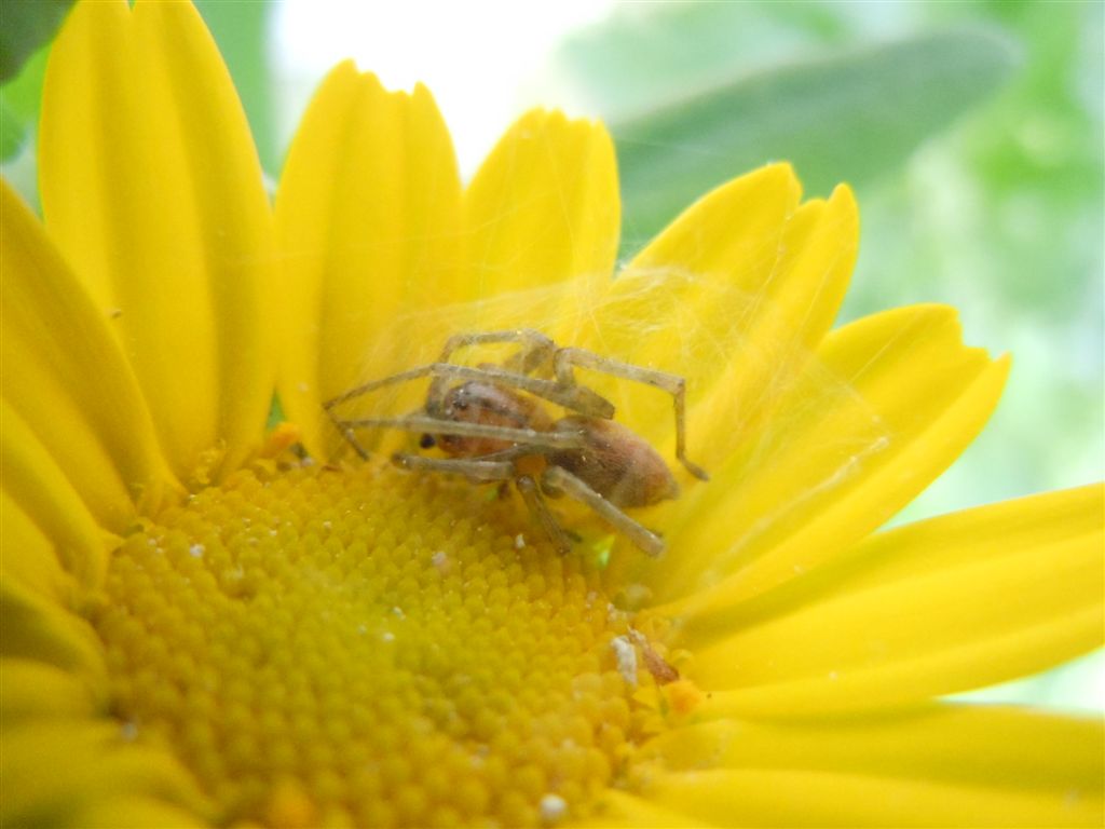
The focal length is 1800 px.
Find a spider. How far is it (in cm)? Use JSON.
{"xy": [528, 435], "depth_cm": 5.6}
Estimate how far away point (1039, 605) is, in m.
0.051
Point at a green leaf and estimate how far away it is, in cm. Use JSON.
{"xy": [807, 121], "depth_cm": 6.9}
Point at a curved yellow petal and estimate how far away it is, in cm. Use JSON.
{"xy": [363, 238], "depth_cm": 5.7}
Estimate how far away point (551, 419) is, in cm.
5.8
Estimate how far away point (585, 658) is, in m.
0.053
